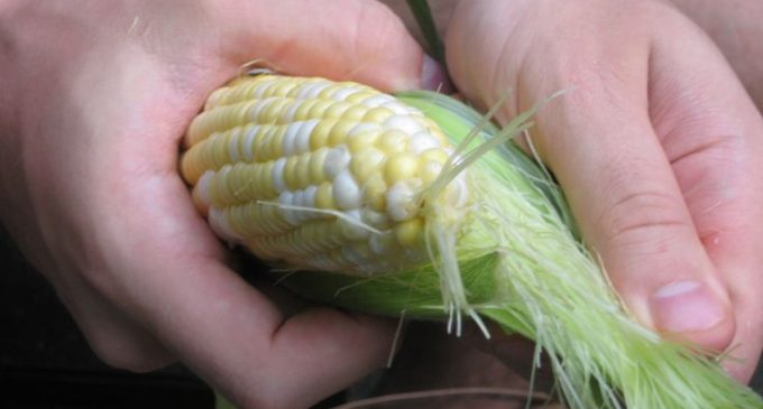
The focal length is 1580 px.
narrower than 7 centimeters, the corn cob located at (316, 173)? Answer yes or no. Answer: yes
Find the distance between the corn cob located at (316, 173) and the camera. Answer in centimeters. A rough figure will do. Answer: about 40 centimeters
